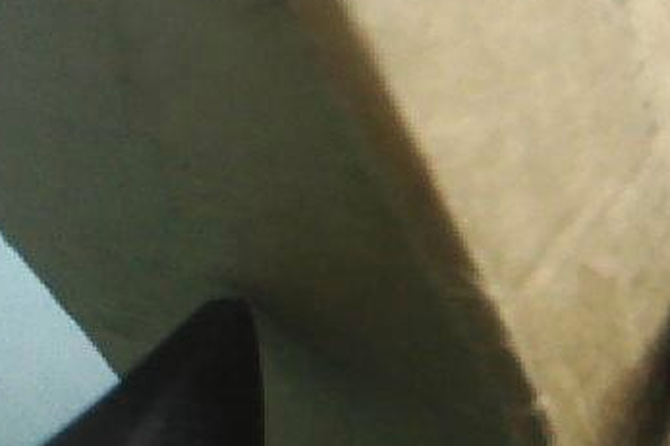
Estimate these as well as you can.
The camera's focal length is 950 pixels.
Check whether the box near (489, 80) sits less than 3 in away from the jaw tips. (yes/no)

Yes.

